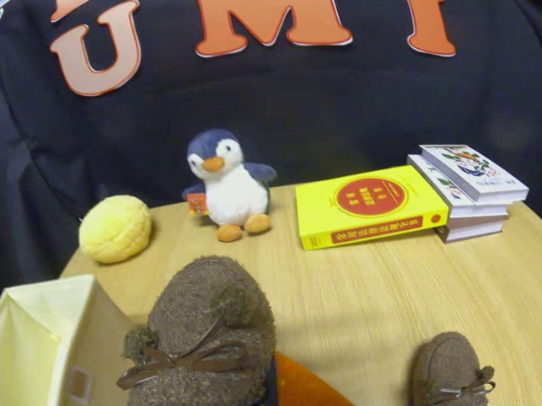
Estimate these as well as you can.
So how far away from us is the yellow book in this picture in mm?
Around 457 mm.
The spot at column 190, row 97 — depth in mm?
I'd say 604 mm.
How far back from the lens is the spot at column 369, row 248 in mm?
Its depth is about 435 mm.
